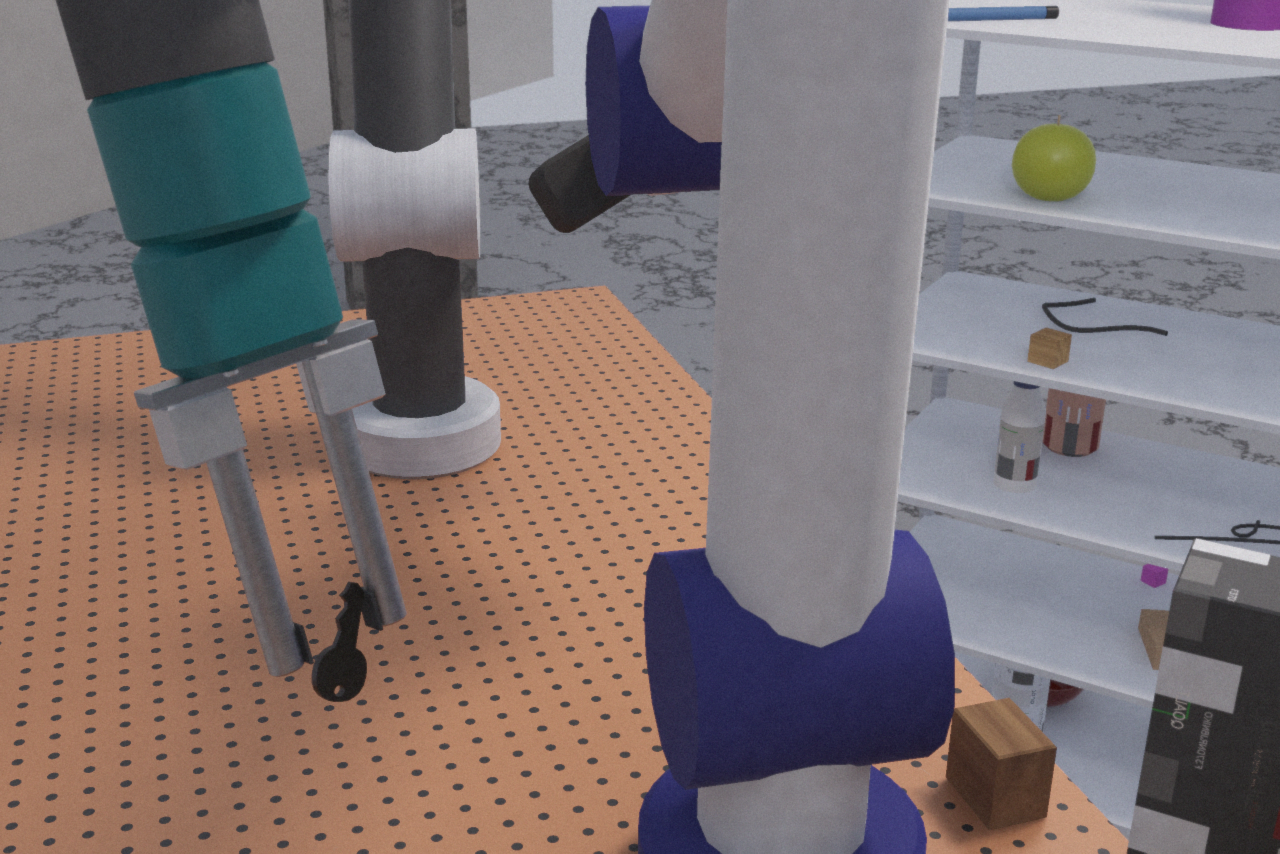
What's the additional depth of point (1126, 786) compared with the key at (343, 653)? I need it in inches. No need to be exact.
48
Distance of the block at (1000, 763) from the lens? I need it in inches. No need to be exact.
25
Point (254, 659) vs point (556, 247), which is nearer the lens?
point (254, 659)
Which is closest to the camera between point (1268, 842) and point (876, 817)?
point (1268, 842)
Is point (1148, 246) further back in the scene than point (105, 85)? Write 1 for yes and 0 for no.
1
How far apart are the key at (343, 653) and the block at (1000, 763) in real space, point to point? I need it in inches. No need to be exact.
11
